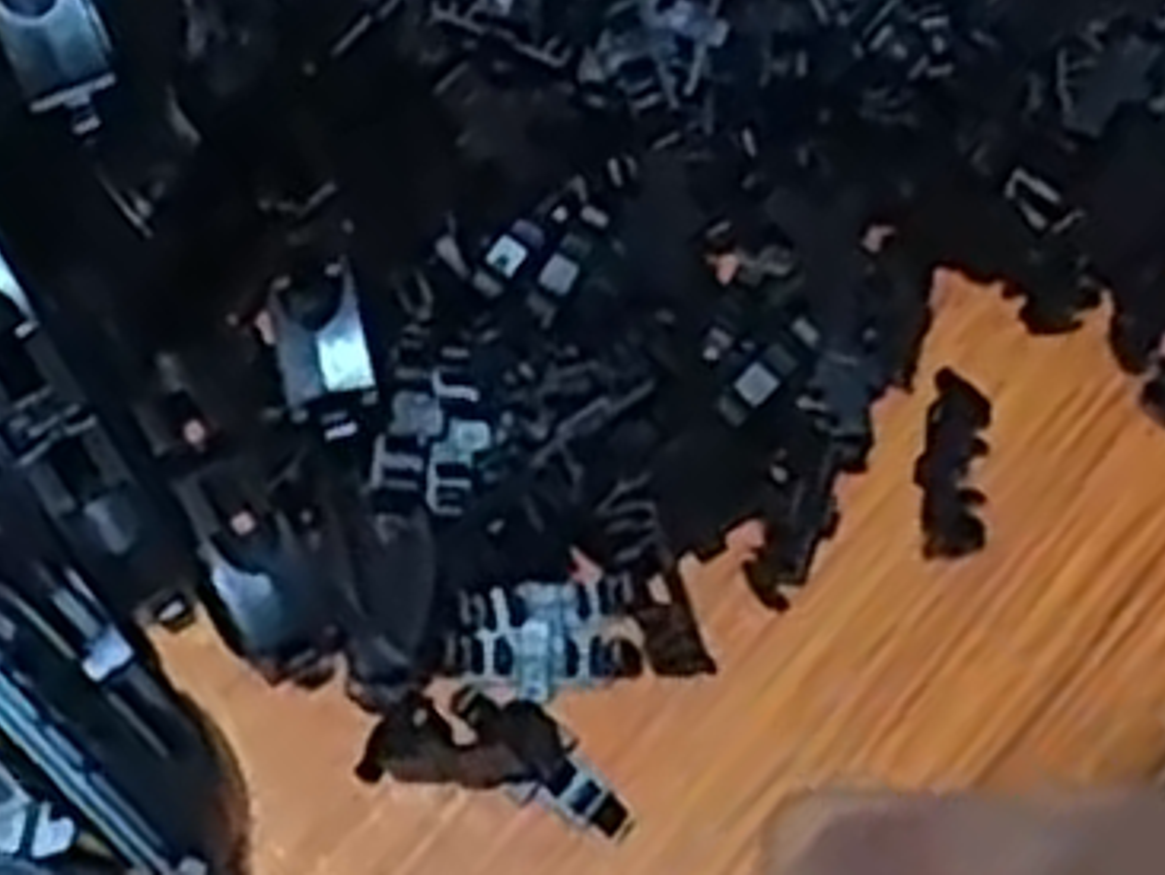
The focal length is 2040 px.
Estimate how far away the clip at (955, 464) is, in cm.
37.2
